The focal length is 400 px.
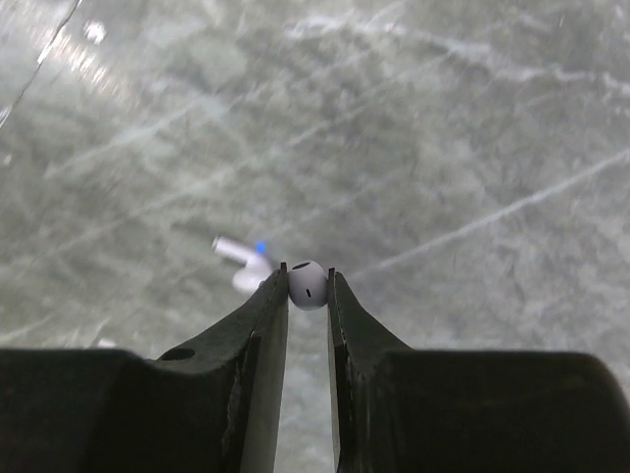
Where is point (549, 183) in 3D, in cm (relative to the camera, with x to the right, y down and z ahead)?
(11.2, -2.5, 18.7)

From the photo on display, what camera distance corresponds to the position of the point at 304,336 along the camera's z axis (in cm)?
21.4

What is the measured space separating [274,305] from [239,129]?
8.3 centimetres

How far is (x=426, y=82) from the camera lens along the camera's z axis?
160 mm

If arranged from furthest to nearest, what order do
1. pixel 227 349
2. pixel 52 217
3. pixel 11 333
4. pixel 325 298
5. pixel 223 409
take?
pixel 11 333 > pixel 52 217 > pixel 325 298 > pixel 227 349 > pixel 223 409

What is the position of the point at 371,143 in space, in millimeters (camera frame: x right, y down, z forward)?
(24, -39, 169)

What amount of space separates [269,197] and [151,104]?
0.192ft

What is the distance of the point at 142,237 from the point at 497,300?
184 millimetres

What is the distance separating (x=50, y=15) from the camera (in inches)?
5.34

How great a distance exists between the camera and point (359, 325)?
93 mm

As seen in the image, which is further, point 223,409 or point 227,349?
point 227,349

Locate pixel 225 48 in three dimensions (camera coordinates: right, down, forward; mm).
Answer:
(-33, -69, 146)

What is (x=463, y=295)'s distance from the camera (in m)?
0.21

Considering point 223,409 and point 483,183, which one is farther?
point 483,183

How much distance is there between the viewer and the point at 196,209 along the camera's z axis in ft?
0.57

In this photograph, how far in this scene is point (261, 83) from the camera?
6.03 inches

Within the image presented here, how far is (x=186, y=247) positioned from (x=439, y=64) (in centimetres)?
13.2

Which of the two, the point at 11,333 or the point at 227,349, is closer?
the point at 227,349

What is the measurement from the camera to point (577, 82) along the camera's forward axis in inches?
6.55

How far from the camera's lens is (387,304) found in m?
0.21

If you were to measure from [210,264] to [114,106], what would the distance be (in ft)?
0.25

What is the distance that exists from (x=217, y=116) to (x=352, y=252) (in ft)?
0.28

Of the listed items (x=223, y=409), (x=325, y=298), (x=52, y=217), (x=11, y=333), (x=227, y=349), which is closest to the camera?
(x=223, y=409)
